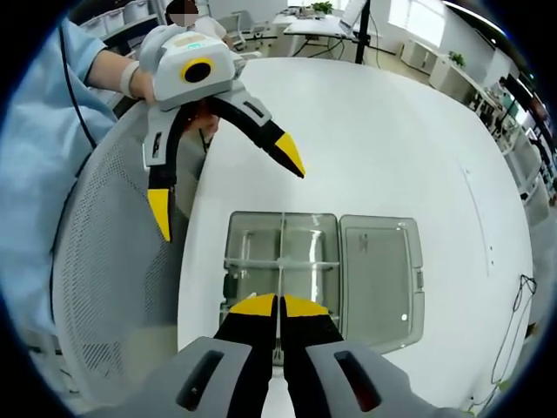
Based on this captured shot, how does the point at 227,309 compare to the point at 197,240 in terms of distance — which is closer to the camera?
the point at 227,309

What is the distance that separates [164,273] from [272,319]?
237mm

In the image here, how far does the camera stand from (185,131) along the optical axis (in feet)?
0.578

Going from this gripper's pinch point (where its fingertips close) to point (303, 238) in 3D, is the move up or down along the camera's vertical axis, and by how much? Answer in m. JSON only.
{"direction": "up", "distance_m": 0.030}

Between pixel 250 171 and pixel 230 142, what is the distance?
0.267 ft

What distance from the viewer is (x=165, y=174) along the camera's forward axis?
136 mm

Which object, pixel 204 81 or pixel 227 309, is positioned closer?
pixel 204 81

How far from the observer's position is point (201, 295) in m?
0.204

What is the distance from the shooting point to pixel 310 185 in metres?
0.259

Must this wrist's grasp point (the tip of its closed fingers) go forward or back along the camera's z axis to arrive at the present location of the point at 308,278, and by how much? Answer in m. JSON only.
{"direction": "forward", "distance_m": 0.082}

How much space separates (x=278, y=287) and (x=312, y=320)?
0.443 feet

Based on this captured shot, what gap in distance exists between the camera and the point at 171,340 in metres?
0.199

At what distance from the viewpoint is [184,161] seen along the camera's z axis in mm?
268

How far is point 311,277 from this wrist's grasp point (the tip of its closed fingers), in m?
0.090

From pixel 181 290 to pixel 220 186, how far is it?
161 millimetres

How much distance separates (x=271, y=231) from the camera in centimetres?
23.3

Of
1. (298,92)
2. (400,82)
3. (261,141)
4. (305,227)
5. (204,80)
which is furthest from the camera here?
(400,82)

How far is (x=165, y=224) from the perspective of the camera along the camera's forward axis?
0.136 metres

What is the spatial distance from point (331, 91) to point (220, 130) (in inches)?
11.11

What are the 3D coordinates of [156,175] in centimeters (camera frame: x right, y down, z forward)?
(-10.8, -3.3, 13.3)

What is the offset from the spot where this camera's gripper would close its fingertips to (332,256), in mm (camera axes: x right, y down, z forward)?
(56, -13, 71)

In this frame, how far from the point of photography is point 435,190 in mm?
247

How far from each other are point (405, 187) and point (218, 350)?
319 mm

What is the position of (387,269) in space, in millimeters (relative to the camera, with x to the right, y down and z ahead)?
(126, 66, 181)

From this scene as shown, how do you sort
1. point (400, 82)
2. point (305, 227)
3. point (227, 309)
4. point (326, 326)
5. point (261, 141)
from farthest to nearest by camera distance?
point (400, 82)
point (305, 227)
point (261, 141)
point (227, 309)
point (326, 326)

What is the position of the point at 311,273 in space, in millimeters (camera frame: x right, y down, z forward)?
(38, 73, 209)

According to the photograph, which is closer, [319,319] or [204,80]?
[319,319]
